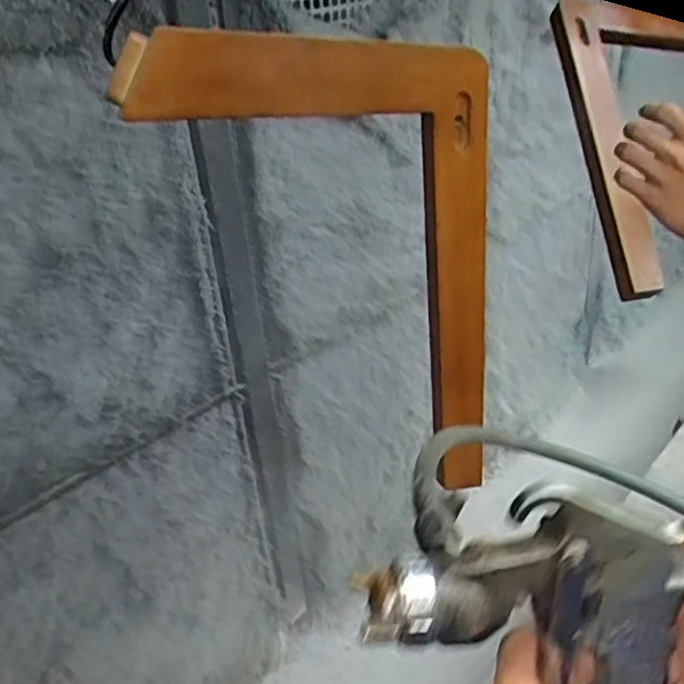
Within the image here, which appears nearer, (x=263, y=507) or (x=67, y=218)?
(x=67, y=218)

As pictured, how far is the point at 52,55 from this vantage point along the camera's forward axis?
1.23 m

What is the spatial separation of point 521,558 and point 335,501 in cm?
203.1

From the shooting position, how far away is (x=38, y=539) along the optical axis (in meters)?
1.53

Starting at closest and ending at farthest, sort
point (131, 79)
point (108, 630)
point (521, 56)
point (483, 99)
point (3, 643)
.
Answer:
point (131, 79), point (483, 99), point (3, 643), point (108, 630), point (521, 56)

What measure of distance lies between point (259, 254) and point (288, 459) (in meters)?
0.65

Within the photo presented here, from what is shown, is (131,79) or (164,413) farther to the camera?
(164,413)

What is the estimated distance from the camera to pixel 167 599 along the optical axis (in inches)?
73.76

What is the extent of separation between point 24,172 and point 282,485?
3.731 feet

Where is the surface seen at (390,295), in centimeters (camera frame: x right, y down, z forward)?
(14.9, -14.3, 212.3)

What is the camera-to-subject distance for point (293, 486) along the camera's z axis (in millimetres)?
2079

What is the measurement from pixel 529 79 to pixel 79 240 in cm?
141.1

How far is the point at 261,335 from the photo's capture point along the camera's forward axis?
1.81 metres

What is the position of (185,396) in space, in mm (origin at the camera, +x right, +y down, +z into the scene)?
(-388, 134, 1707)

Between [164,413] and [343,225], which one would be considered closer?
[164,413]

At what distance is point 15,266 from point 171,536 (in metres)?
0.84

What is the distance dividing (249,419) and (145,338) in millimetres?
436

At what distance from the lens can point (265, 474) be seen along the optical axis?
6.522 feet

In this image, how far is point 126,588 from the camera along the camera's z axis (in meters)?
1.77

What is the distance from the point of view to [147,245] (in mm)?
1491

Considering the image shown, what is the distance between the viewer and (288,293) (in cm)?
183.5

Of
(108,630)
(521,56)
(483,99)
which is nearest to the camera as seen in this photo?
(483,99)

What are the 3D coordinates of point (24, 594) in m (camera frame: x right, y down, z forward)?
(-0.730, 0.580, 1.584)
